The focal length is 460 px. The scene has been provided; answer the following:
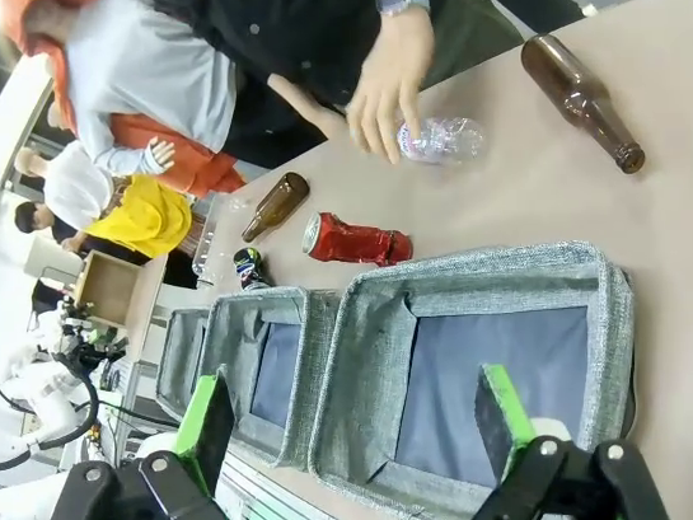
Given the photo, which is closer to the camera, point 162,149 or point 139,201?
point 162,149

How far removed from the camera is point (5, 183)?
4.558 metres

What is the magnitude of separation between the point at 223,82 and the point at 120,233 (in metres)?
1.518

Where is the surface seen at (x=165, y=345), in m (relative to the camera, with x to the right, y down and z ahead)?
(-0.423, 0.200, 1.011)

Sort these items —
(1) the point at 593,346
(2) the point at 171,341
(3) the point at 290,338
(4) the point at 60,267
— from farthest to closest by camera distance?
(4) the point at 60,267 → (2) the point at 171,341 → (3) the point at 290,338 → (1) the point at 593,346

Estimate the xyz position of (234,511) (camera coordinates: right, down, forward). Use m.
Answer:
(-0.254, 0.577, 0.925)

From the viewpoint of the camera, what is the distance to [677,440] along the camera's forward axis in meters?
0.252

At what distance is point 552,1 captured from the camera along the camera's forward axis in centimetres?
125.8

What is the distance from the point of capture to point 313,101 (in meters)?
0.828

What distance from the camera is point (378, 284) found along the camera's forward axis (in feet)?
1.578

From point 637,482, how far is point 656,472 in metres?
0.254

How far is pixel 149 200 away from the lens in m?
2.375

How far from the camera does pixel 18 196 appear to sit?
4.624 m

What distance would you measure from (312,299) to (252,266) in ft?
1.131

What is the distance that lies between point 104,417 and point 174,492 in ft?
8.131

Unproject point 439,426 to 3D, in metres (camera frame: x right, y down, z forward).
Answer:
(0.091, 0.163, 0.426)

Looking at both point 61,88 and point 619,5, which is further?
point 61,88

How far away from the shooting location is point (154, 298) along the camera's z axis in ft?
7.524

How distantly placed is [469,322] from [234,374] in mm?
463

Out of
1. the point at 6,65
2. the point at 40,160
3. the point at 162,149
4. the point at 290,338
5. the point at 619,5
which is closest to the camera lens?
the point at 619,5

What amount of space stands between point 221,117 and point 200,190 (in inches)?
11.77

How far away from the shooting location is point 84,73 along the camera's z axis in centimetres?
105.5

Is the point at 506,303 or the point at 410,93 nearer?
the point at 506,303
